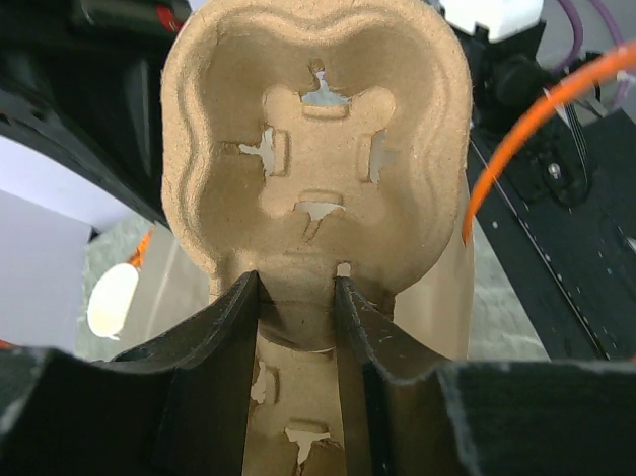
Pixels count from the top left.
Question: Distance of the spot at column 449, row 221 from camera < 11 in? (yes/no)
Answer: Yes.

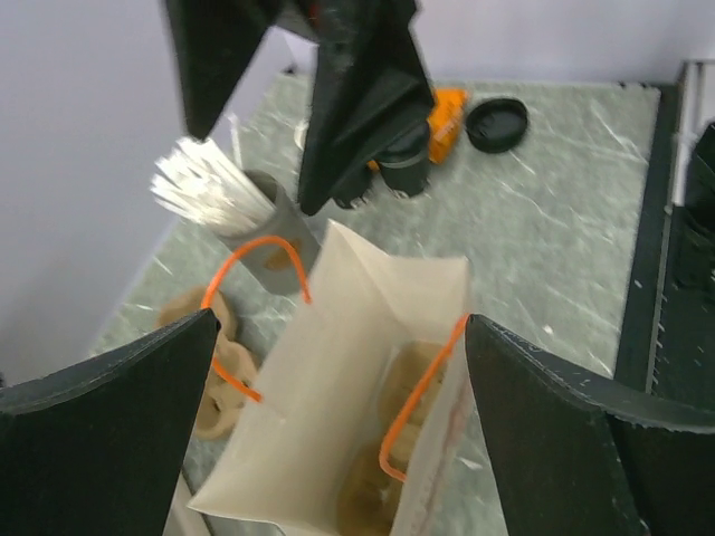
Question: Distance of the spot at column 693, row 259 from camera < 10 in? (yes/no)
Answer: No.

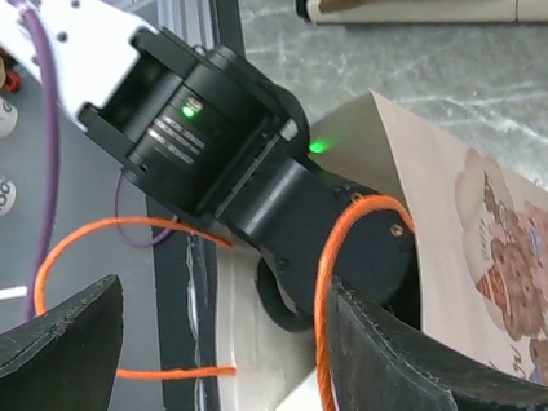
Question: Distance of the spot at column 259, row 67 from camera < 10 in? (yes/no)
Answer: No.

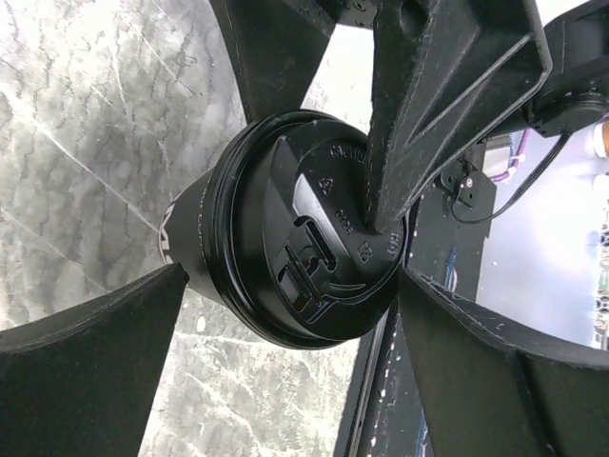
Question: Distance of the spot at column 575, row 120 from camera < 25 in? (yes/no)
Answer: Yes.

